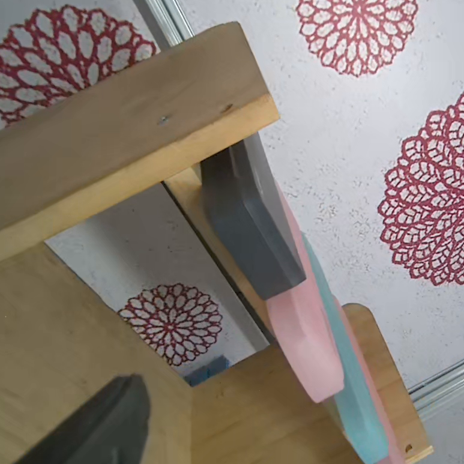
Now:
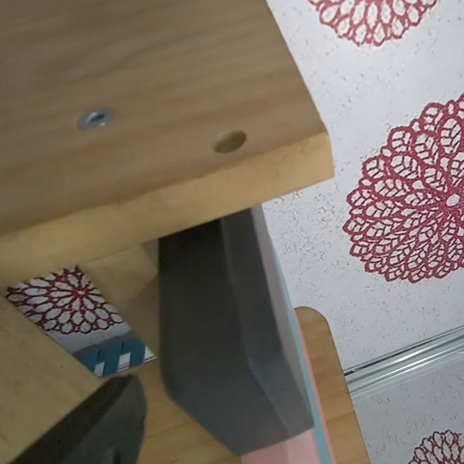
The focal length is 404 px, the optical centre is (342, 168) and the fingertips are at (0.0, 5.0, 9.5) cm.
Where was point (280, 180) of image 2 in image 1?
[251, 120]
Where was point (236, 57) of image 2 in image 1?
[233, 76]
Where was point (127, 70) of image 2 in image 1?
[178, 97]
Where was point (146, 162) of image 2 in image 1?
[188, 125]
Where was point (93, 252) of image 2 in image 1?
[168, 173]
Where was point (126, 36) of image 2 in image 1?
[177, 83]
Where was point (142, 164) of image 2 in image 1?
[186, 126]
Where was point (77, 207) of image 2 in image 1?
[163, 145]
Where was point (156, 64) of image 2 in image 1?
[192, 90]
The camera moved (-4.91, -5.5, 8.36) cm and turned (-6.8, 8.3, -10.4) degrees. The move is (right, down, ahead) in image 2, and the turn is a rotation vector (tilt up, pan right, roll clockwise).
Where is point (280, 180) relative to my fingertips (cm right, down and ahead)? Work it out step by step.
Match in image 1: (251, 120)
Lens distortion: small
Corrected for the turn = (251, 120) rotated by (6.8, -8.3, 10.4) degrees = (200, 45)
Disparity in y = 45 - 180 = -135 px
Pixels from centre = 45 - 168 = -123 px
Depth = (focal length · move down - pixels from centre · move ahead) / disparity = (404 · (-5.5) - (-123) · 8.36) / (-135) = (-2222 - (-1028.28)) / (-135) = -1193.72 / (-135) = 8.8 cm
Right of the camera = (x - centre x) · depth / focal length = (280 - 342) · 8.8 / 404 = -1.4 cm
Down from the camera = (y - centre y) · depth / focal length = (180 - 168) · 8.8 / 404 = 0.3 cm
Offset = (right, down, depth) - fingertips = (-1.4, 0.3, 8.8) - (0.0, 5.0, 9.5) = (-1.4, -4.7, -0.7) cm
Between the fingers? no
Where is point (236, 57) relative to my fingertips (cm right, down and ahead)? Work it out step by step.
Match in image 1: (233, 76)
Lens distortion: small
Corrected for the turn = (233, 76) rotated by (6.8, -8.3, 10.4) degrees = (187, -8)
Disparity in y = -8 - 57 = -65 px
Pixels from centre = -8 - 168 = -176 px
Depth = (focal length · move down - pixels from centre · move ahead) / disparity = (404 · (-5.5) - (-176) · 8.36) / (-65) = (-2222 - (-1471.36)) / (-65) = -750.64 / (-65) = 11.5 cm
Right of the camera ≈ -3.0 cm
Down from the camera ≈ -3.0 cm
Offset = (right, down, depth) - fingertips = (-3.0, -3.0, 11.5) - (0.0, 5.0, 9.5) = (-3.0, -8.0, 2.0) cm
Between the fingers? no
